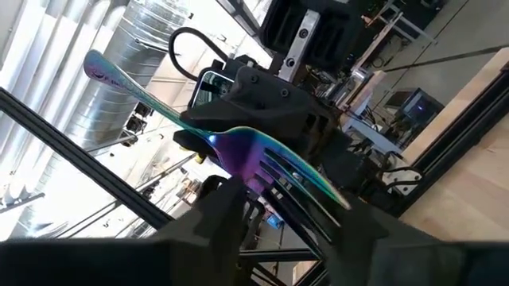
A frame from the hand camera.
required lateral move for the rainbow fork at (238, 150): left
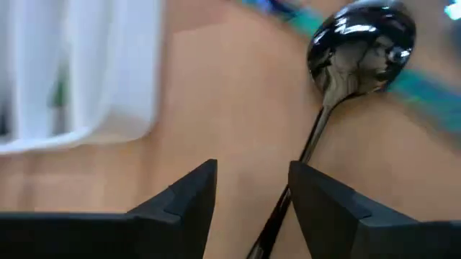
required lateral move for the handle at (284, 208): right
